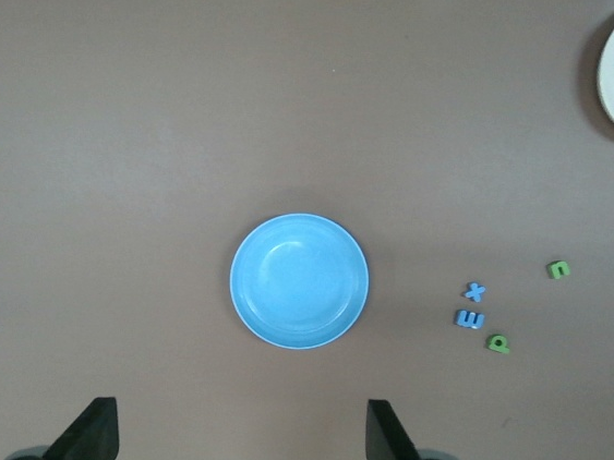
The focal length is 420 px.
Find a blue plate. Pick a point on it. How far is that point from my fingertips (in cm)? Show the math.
Where the fingertips would meet: at (241, 423), depth ≈ 16.4 cm
Blue plate: at (300, 281), depth ≈ 63.1 cm
Ahead = object depth - fingertip depth = 63.1 - 16.4 = 46.7 cm
Right of the fingertips ≈ 5.8 cm
Down from the fingertips ≈ -3.6 cm
Straight-line distance = sqrt(ahead^2 + right^2 + down^2) = sqrt(46.7^2 + 5.8^2 + (-3.6)^2) = 47.2 cm
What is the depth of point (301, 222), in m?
0.611
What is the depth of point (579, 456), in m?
0.671
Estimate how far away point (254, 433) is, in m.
0.672
